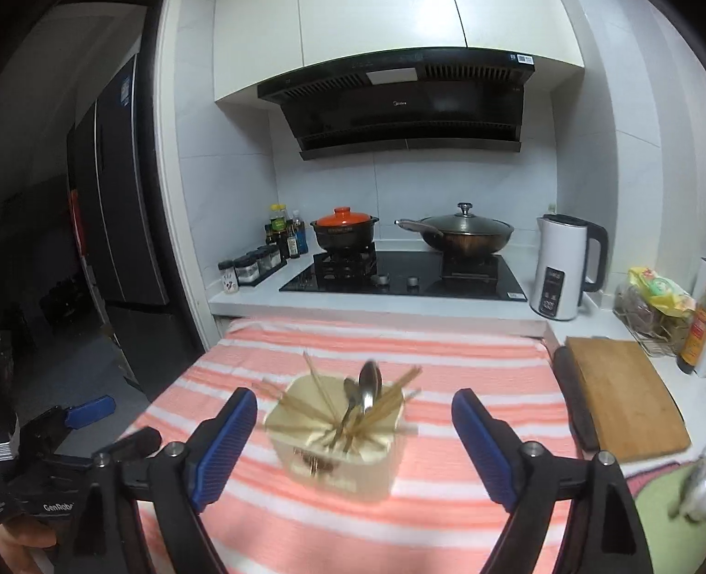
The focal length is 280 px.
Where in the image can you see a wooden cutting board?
[621,398]

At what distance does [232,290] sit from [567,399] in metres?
1.01

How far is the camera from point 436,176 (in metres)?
1.08

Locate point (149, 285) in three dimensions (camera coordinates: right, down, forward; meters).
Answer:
(-0.801, -0.024, 0.911)

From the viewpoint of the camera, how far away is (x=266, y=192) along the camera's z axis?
1.21 metres

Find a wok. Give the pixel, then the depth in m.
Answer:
[464,232], 0.743 m

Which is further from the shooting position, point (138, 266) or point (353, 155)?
point (353, 155)

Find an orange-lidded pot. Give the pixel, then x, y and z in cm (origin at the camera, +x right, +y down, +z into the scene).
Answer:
(344, 227), at (-2.7, -19.5, 92.0)

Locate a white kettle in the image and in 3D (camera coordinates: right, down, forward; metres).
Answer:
(563, 266), at (0.484, -0.058, 0.521)

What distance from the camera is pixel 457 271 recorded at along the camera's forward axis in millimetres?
860

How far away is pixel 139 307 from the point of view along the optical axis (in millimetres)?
1015

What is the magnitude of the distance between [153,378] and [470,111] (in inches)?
75.72

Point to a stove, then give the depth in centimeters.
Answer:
(404, 278), 89.4 centimeters

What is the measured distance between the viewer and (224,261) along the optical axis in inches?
36.21

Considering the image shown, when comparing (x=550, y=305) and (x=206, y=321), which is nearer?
(x=550, y=305)

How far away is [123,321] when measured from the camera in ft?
3.71

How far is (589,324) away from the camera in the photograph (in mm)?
524

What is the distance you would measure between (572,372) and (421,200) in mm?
914

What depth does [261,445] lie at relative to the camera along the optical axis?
408mm

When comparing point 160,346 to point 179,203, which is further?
point 160,346

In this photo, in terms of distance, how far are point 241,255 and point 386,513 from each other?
101.6 cm

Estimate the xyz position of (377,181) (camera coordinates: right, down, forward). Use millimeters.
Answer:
(106, -455, 1155)
